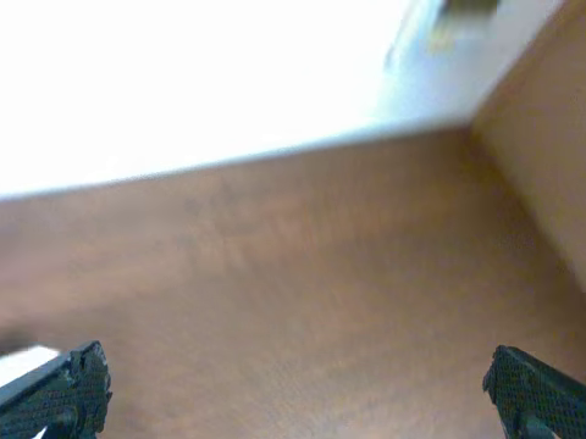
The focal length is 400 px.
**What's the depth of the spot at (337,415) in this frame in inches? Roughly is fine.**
approximately 15 in

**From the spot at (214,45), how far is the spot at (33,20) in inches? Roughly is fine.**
approximately 5 in

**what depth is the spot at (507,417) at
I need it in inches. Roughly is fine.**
approximately 3 in

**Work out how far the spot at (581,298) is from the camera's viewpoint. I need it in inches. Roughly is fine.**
approximately 21 in

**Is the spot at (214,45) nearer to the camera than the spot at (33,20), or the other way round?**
the spot at (33,20)

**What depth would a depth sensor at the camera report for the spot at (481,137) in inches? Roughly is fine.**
approximately 26 in

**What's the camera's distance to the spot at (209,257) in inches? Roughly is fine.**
approximately 18 in

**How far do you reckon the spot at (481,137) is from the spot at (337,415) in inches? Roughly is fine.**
approximately 20 in

